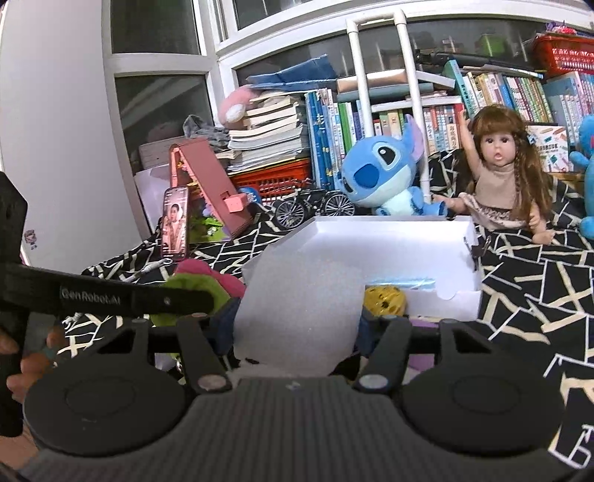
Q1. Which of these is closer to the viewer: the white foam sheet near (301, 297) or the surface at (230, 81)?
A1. the white foam sheet near (301, 297)

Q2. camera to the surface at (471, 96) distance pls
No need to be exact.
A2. about 449 millimetres

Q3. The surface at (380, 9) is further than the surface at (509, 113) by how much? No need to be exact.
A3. about 235 millimetres

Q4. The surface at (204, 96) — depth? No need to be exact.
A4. about 860 millimetres

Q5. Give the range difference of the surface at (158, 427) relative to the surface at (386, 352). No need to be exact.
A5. about -31 millimetres

